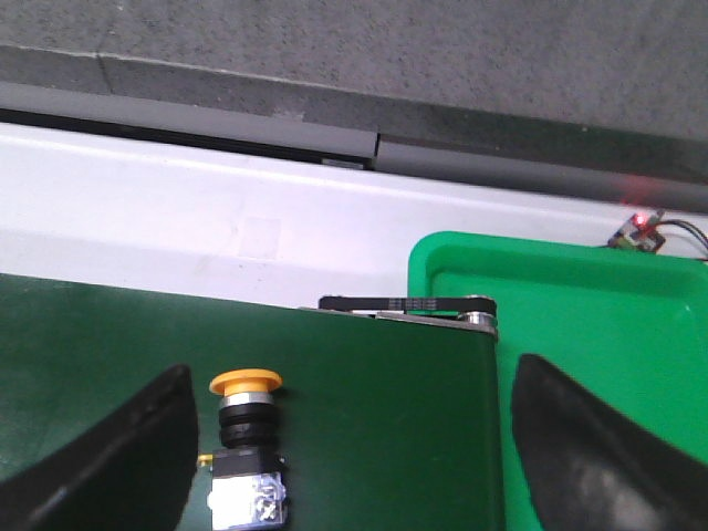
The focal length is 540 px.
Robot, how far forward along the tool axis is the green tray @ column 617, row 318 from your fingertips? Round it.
12 in.
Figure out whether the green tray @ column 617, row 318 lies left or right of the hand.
Right.
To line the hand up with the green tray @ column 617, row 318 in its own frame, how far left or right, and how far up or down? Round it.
Right: 8 in / down: 5 in.
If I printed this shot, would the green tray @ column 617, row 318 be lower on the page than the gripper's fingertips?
No.
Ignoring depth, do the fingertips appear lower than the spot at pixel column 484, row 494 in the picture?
No.
